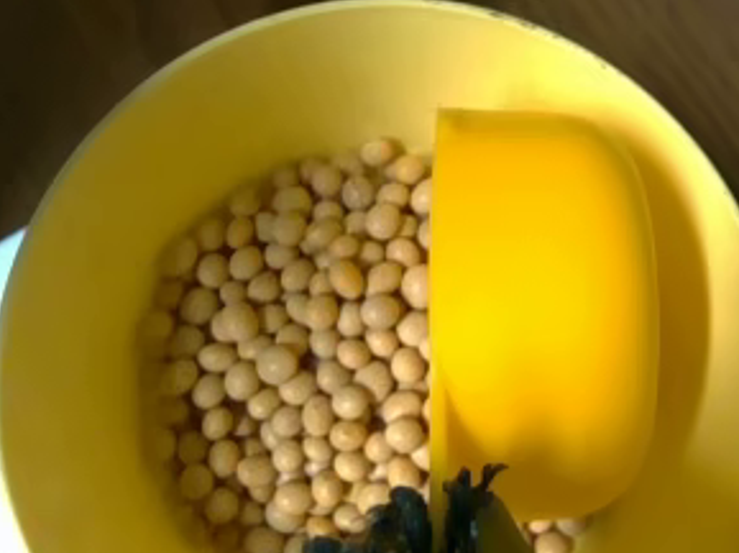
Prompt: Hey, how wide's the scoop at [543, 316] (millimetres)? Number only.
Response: 33

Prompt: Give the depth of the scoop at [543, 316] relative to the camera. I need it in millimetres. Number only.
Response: 115

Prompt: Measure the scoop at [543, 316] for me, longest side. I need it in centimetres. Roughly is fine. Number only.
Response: 6

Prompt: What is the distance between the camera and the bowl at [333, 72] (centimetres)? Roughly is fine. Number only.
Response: 14

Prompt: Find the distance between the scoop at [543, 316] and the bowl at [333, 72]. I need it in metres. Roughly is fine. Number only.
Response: 0.06

